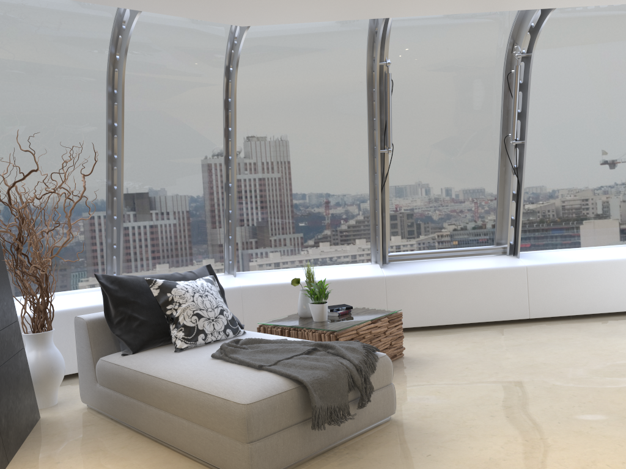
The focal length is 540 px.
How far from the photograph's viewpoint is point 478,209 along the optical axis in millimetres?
6198

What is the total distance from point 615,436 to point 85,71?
16.0 ft

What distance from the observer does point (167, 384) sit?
3.11 metres

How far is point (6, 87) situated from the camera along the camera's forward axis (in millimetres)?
4560

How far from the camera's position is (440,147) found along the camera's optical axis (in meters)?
5.96

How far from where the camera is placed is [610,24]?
5510 mm

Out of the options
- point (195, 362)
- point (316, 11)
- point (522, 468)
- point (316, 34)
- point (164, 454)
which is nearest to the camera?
point (522, 468)

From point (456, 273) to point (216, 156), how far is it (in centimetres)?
286

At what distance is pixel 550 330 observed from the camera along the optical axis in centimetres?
548

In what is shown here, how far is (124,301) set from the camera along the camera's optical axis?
3.84m

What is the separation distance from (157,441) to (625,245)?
225 inches

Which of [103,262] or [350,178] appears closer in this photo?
[103,262]

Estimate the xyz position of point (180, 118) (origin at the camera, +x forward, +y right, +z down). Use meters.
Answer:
(5.46, -1.34, -1.17)

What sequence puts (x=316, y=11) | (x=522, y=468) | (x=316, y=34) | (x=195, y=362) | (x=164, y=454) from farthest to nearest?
(x=316, y=34), (x=316, y=11), (x=195, y=362), (x=164, y=454), (x=522, y=468)

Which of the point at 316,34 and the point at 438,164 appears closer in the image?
the point at 316,34

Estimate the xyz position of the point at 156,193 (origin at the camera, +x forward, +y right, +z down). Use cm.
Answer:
(554, -160, -42)

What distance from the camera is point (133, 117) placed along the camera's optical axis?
5.21 meters

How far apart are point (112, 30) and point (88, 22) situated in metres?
0.21

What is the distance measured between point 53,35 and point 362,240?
367 centimetres

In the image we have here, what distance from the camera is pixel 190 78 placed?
539 centimetres

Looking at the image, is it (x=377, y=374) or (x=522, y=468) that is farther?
(x=377, y=374)

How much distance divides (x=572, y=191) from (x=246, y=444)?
509 centimetres

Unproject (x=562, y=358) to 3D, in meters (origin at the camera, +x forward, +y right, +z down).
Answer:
(4.47, 2.05, 1.02)
